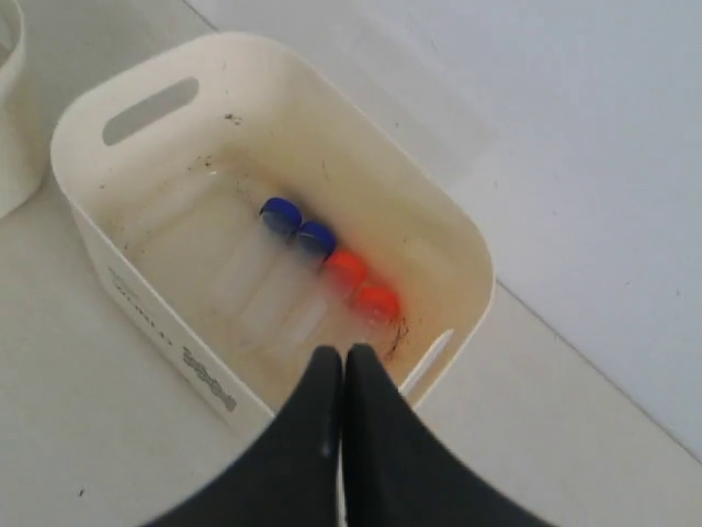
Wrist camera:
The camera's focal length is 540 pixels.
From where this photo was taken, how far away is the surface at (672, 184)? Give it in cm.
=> About 34.8 centimeters.
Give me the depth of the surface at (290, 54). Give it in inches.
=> About 14.5 inches.
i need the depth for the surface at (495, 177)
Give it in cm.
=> About 43.8 centimeters.
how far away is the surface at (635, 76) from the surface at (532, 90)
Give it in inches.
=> About 2.6 inches.
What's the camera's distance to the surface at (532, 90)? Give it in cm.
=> About 37.1 centimeters.
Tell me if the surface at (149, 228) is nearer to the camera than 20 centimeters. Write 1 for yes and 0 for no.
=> 0
